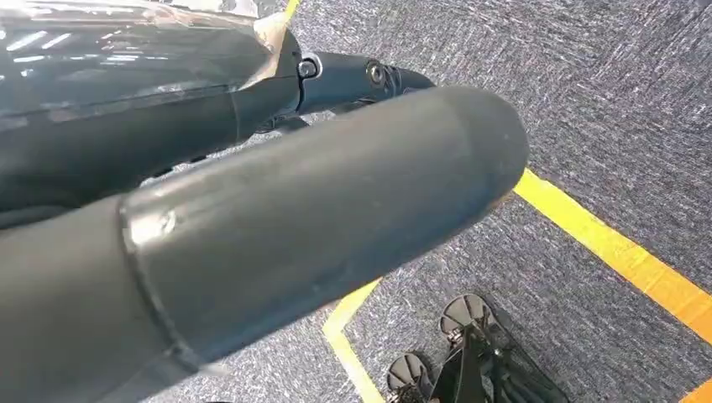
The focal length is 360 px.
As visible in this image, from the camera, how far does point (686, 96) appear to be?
0.370 m

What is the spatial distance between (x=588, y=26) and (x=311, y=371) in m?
0.749

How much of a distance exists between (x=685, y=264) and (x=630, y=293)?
59mm

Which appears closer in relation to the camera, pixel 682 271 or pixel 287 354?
pixel 682 271

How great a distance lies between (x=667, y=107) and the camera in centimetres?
37.9

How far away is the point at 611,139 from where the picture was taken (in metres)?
0.411

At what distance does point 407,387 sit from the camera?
551 mm

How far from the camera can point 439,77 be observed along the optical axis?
0.572 metres

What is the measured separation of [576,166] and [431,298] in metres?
0.277

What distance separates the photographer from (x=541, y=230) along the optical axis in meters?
0.459

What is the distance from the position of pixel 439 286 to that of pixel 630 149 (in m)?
0.304

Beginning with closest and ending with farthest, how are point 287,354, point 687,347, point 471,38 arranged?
point 687,347
point 471,38
point 287,354

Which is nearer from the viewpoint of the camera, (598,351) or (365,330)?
(598,351)

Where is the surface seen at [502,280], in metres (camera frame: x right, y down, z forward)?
(0.192, 0.105, 0.491)

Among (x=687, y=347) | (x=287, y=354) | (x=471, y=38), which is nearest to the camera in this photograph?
(x=687, y=347)

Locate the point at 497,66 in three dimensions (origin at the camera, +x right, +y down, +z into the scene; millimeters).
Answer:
(191, -193, 505)

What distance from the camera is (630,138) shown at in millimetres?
400

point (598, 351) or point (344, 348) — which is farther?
point (344, 348)

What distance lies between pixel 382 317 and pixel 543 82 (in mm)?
439

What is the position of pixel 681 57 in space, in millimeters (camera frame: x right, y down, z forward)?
(336, -154, 375)

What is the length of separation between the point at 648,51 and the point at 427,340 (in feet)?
1.545

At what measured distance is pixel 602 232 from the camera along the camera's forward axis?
16.37 inches

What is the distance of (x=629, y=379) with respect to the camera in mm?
393
